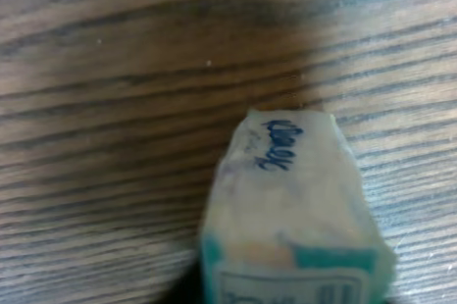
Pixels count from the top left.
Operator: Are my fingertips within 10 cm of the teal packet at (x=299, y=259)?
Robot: yes
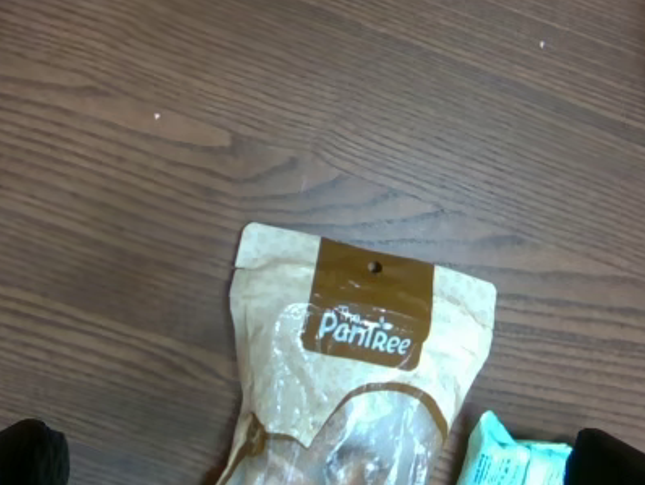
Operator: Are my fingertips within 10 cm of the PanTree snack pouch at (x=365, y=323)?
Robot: no
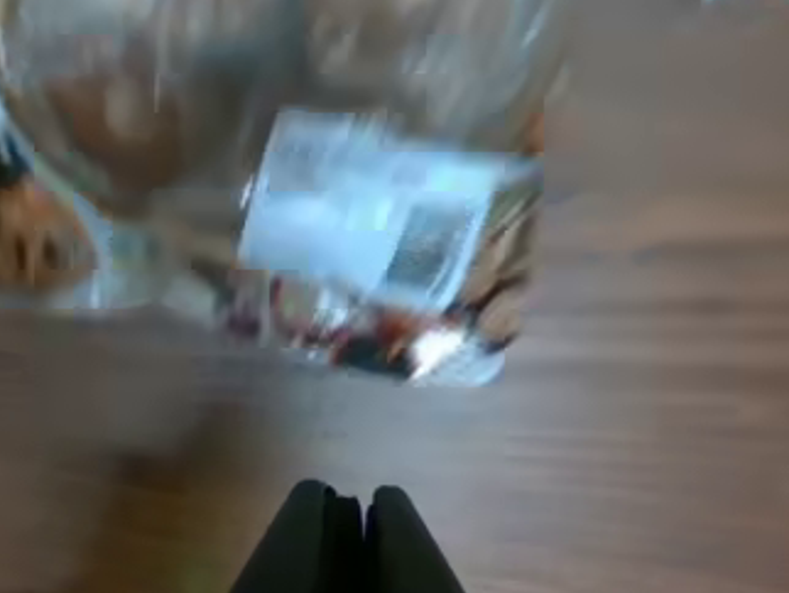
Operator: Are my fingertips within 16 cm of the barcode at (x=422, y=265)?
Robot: yes
